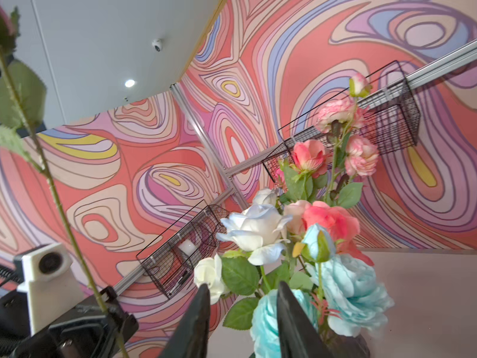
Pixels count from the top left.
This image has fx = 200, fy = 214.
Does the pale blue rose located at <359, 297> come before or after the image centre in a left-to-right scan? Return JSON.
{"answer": "after"}
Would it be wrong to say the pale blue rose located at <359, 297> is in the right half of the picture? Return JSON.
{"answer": "no"}
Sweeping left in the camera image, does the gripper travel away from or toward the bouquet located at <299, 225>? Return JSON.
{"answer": "away from"}
